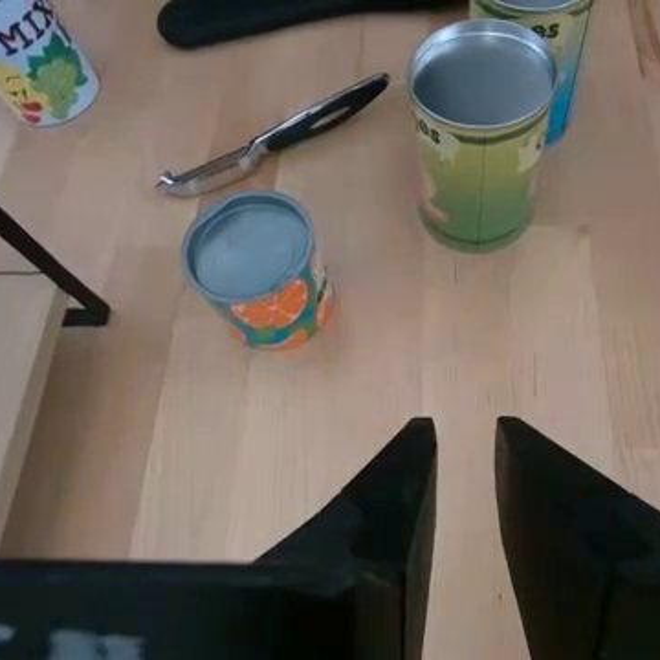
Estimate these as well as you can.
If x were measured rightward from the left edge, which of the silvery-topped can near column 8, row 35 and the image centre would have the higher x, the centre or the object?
the centre
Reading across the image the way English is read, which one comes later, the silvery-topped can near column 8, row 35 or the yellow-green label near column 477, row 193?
the yellow-green label
